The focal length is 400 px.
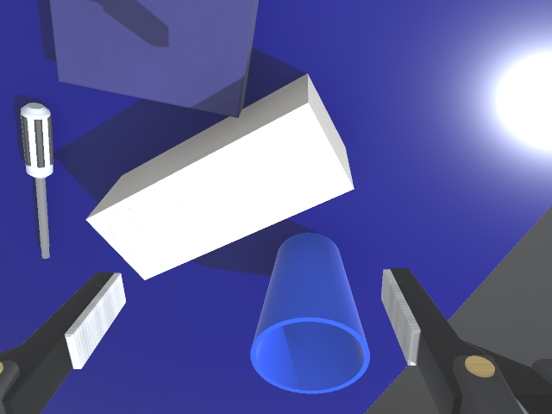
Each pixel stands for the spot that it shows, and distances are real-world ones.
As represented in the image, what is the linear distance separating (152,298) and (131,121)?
5.91 inches

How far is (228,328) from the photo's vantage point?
0.33 m

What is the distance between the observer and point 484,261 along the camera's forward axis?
280 mm

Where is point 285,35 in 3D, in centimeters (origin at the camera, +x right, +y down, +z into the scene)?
(0.5, -9.0, 20.8)

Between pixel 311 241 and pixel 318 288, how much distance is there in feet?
0.16

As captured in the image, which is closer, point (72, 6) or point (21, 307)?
point (72, 6)

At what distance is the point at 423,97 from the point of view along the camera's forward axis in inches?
8.68

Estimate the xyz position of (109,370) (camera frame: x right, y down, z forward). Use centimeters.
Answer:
(-15.6, 15.4, 37.6)

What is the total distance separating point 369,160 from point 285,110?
0.08m

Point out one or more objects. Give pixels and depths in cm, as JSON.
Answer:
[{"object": "block", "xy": [226, 182], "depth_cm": 19.9}, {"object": "cup", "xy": [310, 297], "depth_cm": 21.2}, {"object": "screwdriver", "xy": [39, 159], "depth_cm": 24.1}]

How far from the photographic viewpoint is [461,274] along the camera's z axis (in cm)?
28.8

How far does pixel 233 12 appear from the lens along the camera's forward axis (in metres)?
0.18

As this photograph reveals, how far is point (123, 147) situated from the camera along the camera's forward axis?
9.82 inches

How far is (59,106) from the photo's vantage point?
0.24 meters

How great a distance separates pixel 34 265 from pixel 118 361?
0.12m

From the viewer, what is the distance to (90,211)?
27.8 centimetres
